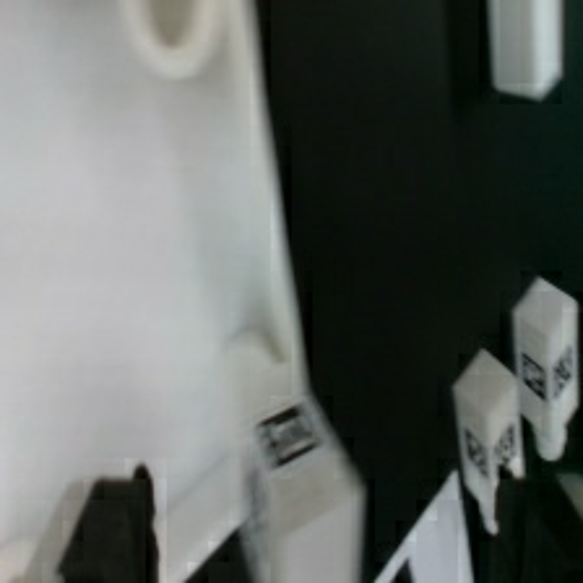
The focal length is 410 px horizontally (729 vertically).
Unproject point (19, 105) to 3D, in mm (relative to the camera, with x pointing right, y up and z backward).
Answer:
(-106, 39, -158)

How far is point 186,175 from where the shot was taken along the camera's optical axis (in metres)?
0.191

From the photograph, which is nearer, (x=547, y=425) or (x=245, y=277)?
(x=245, y=277)

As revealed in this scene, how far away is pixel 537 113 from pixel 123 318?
283 mm

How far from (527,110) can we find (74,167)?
0.283 metres

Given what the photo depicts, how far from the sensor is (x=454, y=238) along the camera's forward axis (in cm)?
28.0

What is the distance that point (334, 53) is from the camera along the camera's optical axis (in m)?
0.215

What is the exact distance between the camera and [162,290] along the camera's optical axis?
0.196 meters

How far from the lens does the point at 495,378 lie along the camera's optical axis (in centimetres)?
29.8

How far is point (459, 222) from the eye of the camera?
280mm

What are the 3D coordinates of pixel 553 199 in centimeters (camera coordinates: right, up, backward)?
(20.0, 3.8, -32.1)

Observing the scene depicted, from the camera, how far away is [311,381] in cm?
24.9

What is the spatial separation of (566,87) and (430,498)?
200mm

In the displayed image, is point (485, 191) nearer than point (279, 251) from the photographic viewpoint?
No

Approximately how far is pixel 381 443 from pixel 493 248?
0.377ft

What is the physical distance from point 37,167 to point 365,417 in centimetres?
20.1

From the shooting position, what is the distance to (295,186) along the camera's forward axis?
219 millimetres

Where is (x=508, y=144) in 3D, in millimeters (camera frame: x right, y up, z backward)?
(148, 56, -287)

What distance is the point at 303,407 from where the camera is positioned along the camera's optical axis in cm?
17.8

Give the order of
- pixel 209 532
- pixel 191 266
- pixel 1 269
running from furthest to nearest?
pixel 209 532, pixel 191 266, pixel 1 269

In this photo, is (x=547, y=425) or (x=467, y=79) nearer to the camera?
(x=467, y=79)

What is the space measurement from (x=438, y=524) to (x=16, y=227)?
0.307 metres

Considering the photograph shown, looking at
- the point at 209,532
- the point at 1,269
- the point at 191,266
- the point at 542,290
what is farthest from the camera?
the point at 542,290
